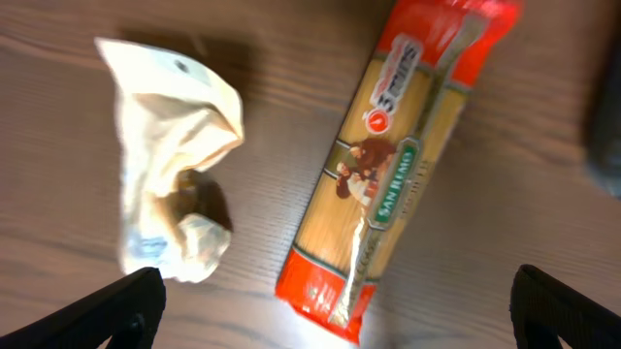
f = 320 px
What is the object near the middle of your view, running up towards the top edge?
A long packaged item labelled San Remo
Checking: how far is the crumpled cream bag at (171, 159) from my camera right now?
25.9 centimetres.
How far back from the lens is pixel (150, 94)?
28.2 centimetres.
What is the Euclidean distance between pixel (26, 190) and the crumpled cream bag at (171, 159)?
19.5 centimetres.
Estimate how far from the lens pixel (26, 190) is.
32.5 centimetres.
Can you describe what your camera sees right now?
I'm looking down at a brown wooden surface with a long yellow and red San Remo packet lying diagonally on it. To its left is a crumpled, cream-coloured wrapper or bag. Dark gripper fingers show at the lower corners, and part of a blurry dark object is at the right edge.
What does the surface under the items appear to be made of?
Brown wood, or something wood-look
